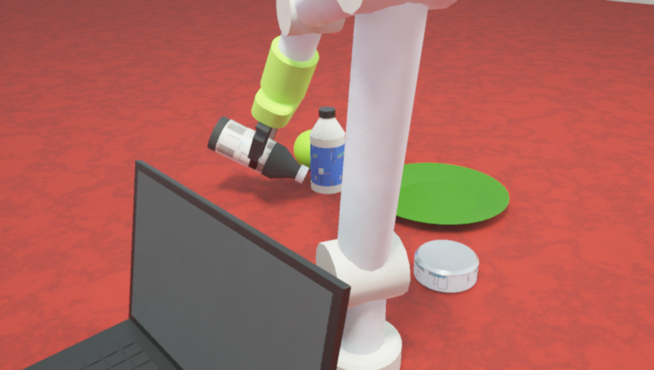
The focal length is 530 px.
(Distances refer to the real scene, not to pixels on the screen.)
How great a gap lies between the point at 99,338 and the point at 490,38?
2.186 metres

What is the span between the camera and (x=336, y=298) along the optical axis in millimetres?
372

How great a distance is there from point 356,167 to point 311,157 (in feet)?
1.697

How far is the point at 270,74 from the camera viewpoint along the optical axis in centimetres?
75.0

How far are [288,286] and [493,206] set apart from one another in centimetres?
56.1

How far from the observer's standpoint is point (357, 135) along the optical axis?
16.55 inches

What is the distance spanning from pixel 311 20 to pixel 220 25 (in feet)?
7.712

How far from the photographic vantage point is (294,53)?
2.355 feet

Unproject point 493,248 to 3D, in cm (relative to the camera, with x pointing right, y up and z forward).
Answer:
(25.0, -9.5, 78.8)

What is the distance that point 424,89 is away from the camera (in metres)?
1.602

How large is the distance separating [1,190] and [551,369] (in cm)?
97.1

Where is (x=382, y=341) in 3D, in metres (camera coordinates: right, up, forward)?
(0.059, -0.166, 0.555)

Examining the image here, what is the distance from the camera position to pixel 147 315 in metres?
0.596

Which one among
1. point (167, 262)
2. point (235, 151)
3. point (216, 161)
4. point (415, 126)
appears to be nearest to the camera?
point (167, 262)

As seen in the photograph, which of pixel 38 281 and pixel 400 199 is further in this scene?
pixel 400 199

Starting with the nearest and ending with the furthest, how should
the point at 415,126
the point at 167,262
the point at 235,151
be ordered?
the point at 167,262
the point at 235,151
the point at 415,126

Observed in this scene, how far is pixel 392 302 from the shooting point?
0.676 meters

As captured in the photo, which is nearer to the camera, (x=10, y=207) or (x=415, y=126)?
(x=10, y=207)

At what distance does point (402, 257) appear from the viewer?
507 millimetres

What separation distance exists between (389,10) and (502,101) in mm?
1211

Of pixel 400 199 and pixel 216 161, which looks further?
pixel 216 161

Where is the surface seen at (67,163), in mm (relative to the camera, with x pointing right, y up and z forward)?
(-546, 46, 1107)

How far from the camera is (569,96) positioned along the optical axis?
4.949 feet
